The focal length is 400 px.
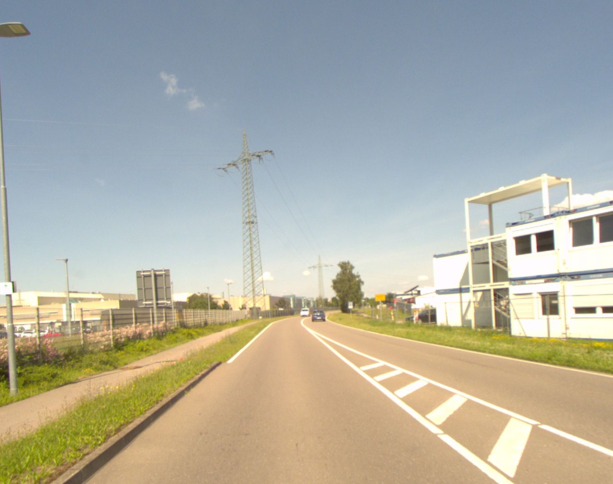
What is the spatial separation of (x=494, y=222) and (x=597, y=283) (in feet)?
36.9

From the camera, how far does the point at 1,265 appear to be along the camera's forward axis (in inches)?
320

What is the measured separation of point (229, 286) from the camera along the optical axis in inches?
1847

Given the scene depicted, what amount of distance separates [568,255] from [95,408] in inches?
756

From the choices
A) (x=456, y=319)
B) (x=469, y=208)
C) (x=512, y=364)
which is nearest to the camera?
(x=512, y=364)

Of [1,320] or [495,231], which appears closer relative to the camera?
[1,320]

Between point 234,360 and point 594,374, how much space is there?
9.98m

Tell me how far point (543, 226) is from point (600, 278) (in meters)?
3.32

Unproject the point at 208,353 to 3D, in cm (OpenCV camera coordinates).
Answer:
(-372, 419, 1430)

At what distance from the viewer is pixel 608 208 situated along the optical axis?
56.5ft

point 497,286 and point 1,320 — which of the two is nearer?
point 1,320

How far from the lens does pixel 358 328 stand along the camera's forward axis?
99.9 feet

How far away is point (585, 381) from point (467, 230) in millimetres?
19252

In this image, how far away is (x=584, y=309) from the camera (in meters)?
18.4

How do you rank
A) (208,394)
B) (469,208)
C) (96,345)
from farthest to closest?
(469,208) → (96,345) → (208,394)

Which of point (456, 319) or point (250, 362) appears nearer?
point (250, 362)

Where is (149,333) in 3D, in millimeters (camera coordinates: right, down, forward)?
(-8107, 4687, 19459)

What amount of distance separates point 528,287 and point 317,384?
14963mm

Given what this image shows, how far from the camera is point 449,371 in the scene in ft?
32.2

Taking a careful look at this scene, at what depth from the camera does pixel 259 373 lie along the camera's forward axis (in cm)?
1027

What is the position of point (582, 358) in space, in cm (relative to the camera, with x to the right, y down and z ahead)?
(706, 307, 1056)

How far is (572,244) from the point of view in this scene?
18.2 metres

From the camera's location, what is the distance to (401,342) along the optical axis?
18.0 meters
